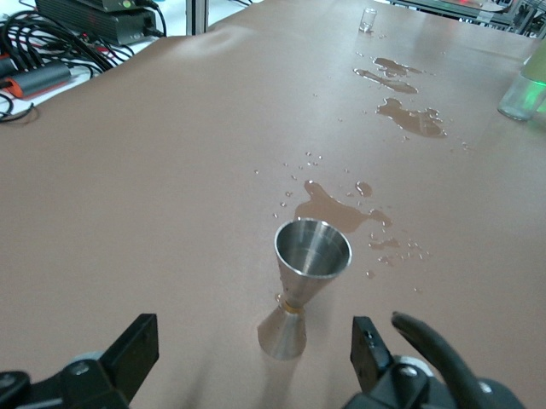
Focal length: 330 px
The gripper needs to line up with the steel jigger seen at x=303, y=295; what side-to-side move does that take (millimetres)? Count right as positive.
28
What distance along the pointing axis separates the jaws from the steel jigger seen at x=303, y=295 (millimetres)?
47
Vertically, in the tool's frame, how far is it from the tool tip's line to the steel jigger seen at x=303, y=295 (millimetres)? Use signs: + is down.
-3
